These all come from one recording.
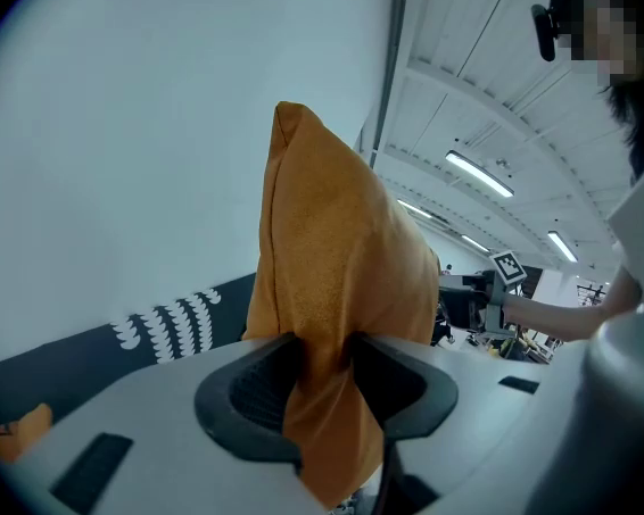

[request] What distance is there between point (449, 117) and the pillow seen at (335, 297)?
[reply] 2.72 metres.
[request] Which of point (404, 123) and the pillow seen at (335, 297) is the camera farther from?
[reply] Point (404, 123).
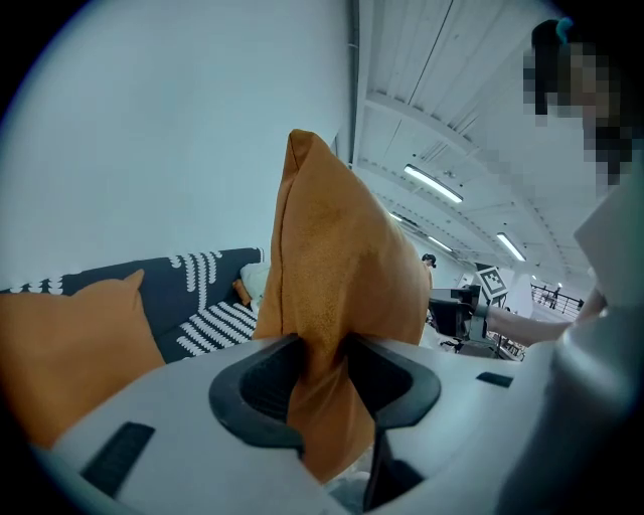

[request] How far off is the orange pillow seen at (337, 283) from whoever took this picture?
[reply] 0.10 metres.
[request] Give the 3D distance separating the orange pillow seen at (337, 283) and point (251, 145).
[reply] 0.89 metres.
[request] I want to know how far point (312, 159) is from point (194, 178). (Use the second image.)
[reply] 0.66 metres.
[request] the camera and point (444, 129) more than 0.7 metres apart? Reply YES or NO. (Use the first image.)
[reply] YES.
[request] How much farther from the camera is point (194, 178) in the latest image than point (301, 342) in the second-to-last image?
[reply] 0.34 metres.
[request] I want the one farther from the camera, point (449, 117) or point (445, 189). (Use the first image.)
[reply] Point (445, 189).
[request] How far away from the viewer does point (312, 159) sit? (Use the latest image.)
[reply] 0.09 metres.
